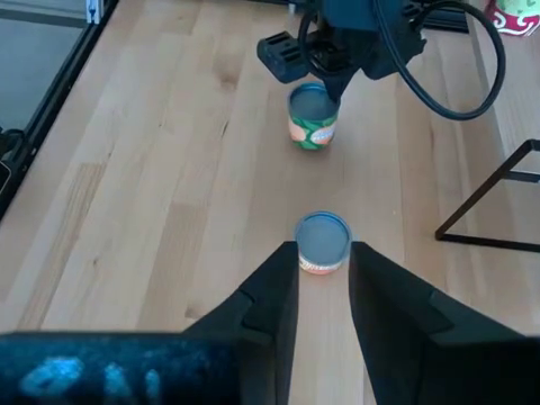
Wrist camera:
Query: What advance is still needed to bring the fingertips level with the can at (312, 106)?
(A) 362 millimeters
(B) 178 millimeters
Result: A
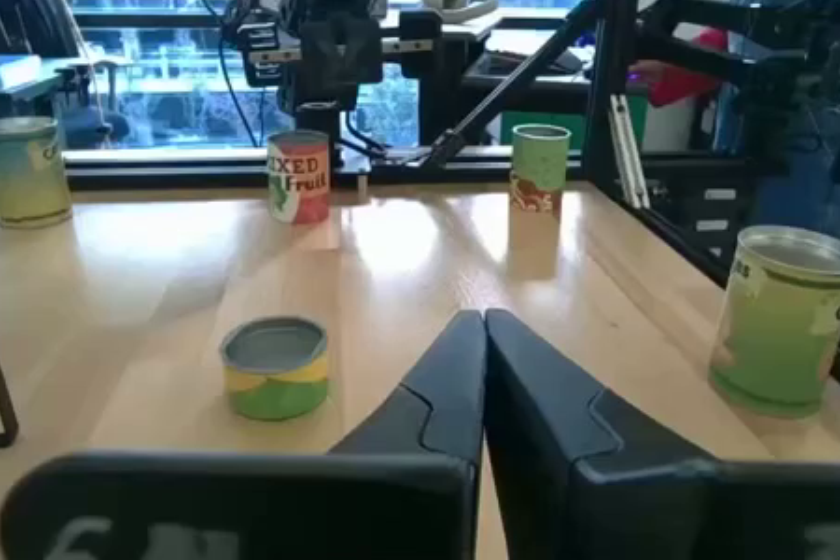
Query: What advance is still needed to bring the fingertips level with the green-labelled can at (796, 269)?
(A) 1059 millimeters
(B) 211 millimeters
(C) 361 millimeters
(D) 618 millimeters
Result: B
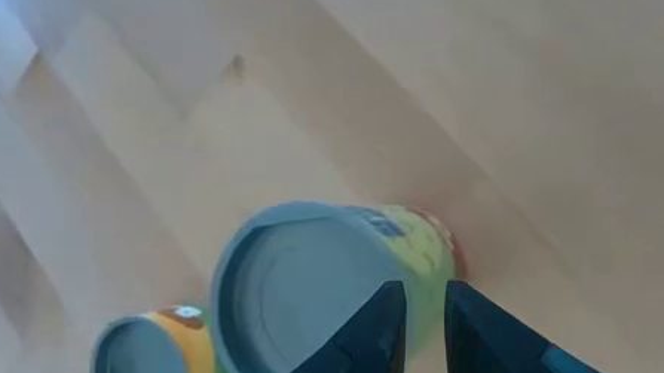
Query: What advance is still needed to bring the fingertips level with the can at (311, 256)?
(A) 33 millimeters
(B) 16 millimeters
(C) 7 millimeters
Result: A
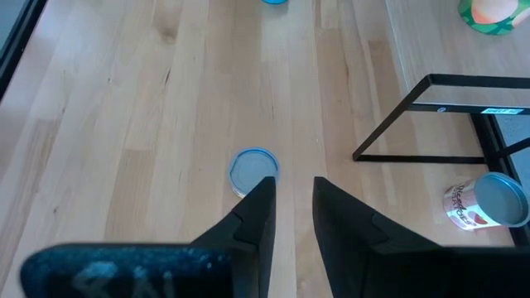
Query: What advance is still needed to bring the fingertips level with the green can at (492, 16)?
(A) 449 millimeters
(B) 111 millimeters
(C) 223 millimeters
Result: C
